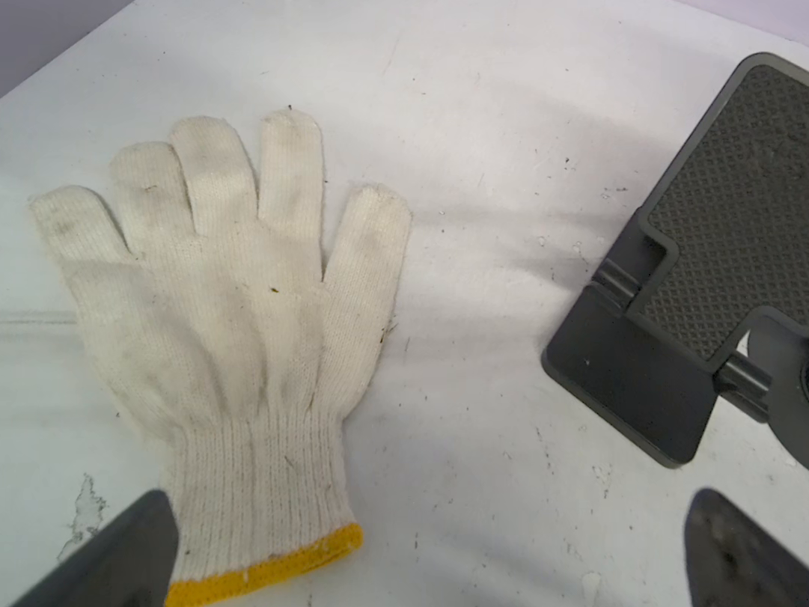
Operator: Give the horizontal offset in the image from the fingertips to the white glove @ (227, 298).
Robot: 8.9 cm to the left
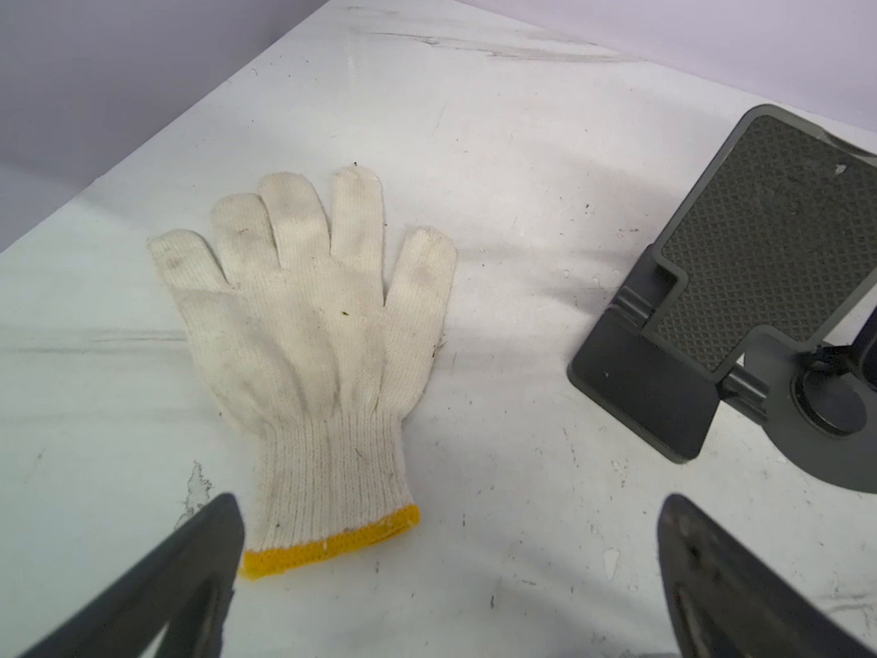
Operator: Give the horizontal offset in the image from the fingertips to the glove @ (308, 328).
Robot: 7.5 cm to the left
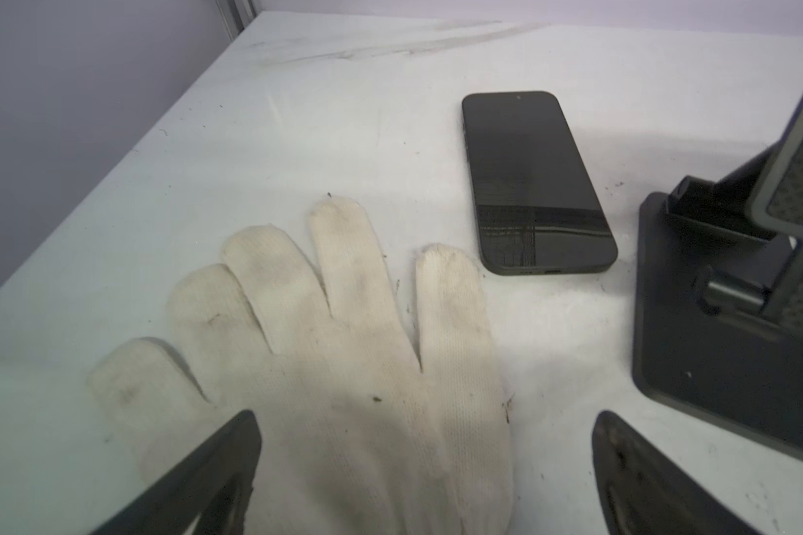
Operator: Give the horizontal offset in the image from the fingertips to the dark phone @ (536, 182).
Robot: 6.6 cm to the right
